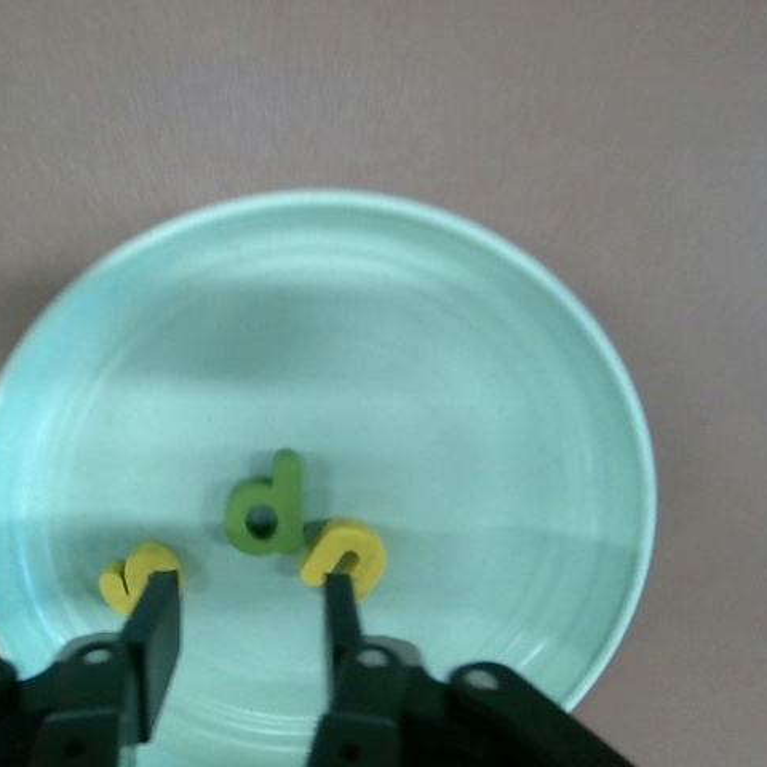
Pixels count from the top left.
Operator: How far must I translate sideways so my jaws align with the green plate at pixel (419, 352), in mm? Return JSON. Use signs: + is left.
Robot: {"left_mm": -49}
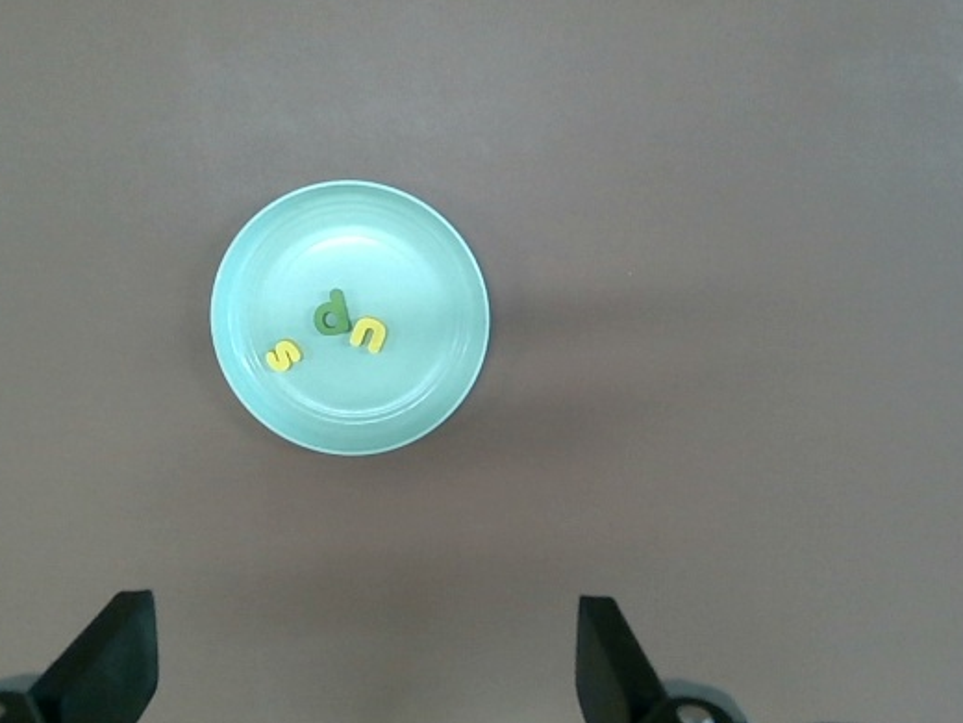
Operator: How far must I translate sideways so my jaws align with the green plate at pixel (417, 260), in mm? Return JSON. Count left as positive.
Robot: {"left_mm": -12}
